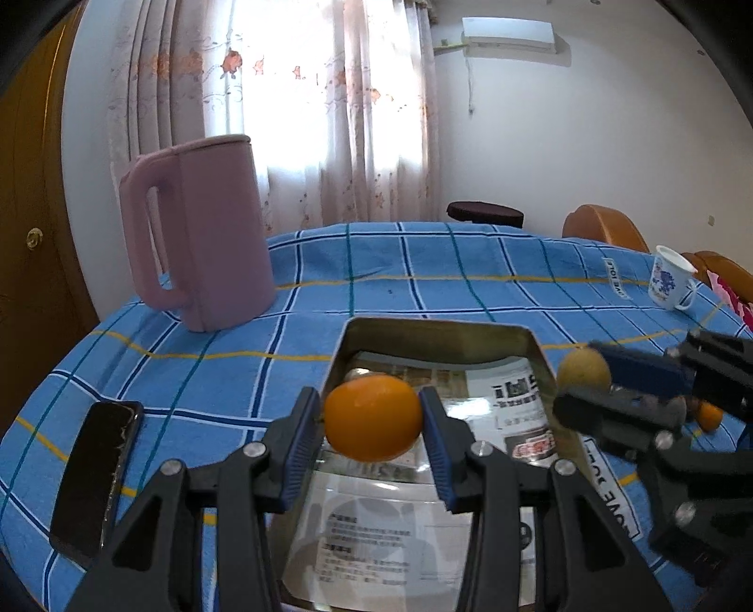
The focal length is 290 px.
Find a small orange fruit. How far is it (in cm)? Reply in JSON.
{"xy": [373, 416], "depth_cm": 9.6}
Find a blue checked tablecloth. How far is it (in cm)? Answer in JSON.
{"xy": [423, 268], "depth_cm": 38.8}
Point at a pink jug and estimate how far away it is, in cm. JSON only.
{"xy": [206, 231], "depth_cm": 25.3}
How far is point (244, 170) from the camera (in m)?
0.260
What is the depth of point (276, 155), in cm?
97.2
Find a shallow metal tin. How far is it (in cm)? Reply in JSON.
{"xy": [433, 329], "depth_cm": 22.5}
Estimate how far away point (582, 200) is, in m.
1.762
